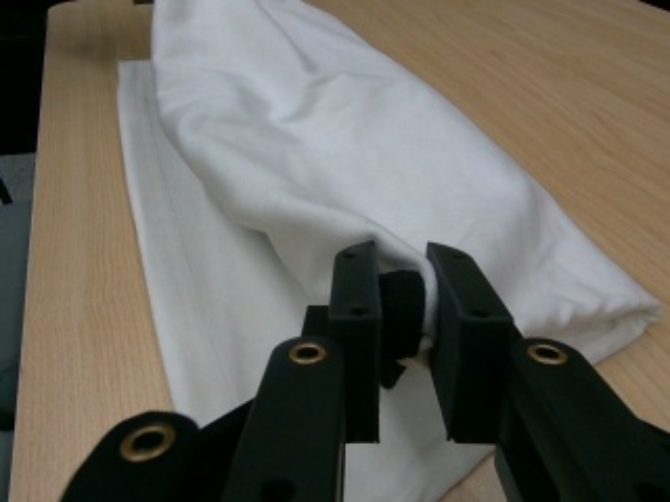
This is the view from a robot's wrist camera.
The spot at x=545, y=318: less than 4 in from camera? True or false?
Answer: false
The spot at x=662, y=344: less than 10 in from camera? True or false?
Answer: true
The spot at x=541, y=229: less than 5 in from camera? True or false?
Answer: false
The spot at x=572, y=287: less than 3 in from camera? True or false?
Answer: false
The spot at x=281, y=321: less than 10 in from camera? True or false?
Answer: true
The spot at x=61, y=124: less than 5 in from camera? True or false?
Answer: false
